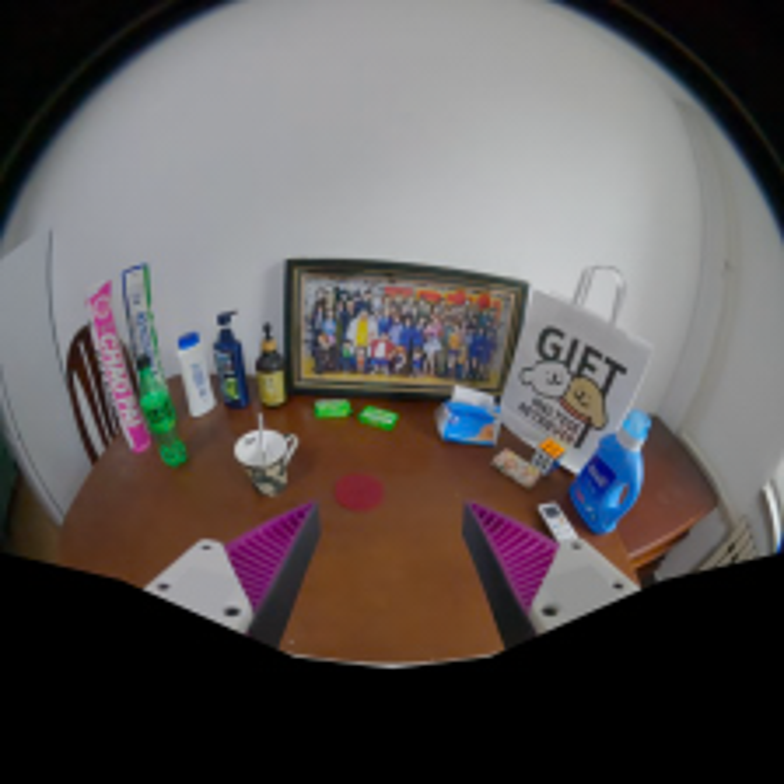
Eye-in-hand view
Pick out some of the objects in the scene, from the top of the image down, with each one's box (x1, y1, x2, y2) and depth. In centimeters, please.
framed group photo: [287, 259, 528, 399], 75.9 cm
white gift bag: [500, 266, 651, 472], 56.9 cm
dark blue pump bottle: [214, 312, 248, 410], 64.0 cm
white bottle with blue cap: [178, 332, 217, 416], 63.7 cm
green plastic bottle: [136, 357, 189, 466], 44.1 cm
green small box: [315, 399, 354, 416], 72.3 cm
blue tissue pack: [438, 399, 500, 444], 67.5 cm
green small box: [357, 406, 399, 430], 71.1 cm
blue detergent bottle: [570, 410, 651, 536], 44.2 cm
white patterned mug: [234, 430, 298, 497], 52.1 cm
red round coaster: [336, 472, 385, 511], 54.5 cm
white remote control: [539, 500, 578, 542], 51.0 cm

